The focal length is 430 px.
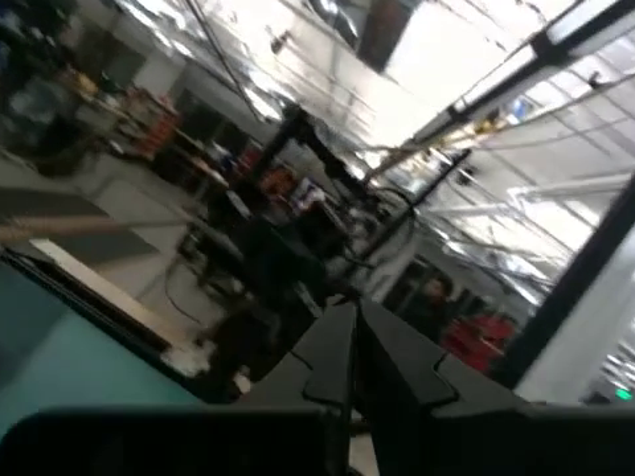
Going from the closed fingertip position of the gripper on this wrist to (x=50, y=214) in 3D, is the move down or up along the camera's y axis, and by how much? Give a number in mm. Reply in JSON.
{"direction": "up", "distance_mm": 194}

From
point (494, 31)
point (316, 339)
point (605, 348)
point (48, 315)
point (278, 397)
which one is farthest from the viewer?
point (605, 348)

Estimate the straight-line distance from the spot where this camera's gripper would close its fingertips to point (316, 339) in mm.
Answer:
30

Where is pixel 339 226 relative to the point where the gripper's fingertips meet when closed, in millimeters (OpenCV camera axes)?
(14, -32, 366)

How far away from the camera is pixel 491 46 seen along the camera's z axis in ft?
8.92

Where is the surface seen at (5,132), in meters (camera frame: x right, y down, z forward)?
(-2.907, -0.980, 3.969)

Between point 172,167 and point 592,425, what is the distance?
5.09 metres

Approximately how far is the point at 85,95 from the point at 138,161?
0.81m

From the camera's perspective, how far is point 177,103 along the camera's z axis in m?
4.70

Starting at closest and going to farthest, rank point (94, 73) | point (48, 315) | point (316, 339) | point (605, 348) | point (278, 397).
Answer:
1. point (278, 397)
2. point (316, 339)
3. point (48, 315)
4. point (605, 348)
5. point (94, 73)

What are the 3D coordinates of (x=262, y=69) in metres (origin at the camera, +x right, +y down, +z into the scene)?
(-0.604, -1.854, 4.726)

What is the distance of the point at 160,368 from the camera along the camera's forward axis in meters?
0.65

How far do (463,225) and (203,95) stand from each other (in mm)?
3156

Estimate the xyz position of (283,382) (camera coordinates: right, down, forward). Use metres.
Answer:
(-0.005, 0.022, 0.065)

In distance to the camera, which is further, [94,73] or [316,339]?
[94,73]

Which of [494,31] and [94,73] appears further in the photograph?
[94,73]

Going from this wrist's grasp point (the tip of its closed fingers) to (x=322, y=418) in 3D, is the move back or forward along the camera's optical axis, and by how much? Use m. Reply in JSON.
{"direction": "back", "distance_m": 0.075}

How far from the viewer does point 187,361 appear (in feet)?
2.25

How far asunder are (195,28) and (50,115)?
172.1cm

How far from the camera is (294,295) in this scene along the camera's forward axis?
42.8 centimetres

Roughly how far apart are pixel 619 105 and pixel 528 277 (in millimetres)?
2299

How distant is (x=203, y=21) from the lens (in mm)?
4617

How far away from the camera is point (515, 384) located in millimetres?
643

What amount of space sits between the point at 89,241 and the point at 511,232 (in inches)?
158.82

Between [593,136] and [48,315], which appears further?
[593,136]

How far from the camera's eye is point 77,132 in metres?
4.28

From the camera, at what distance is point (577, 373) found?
3.13 metres
